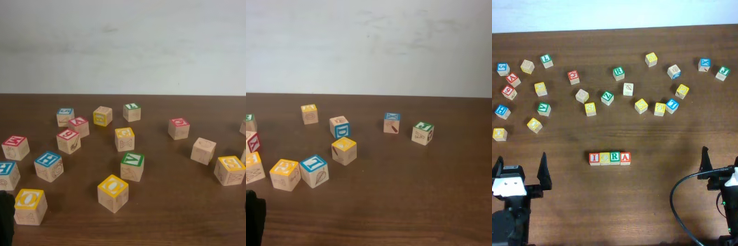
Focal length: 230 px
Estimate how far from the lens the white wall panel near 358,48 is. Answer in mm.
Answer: 584 millimetres
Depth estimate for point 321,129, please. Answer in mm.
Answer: 478 millimetres
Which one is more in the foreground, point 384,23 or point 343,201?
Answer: point 343,201
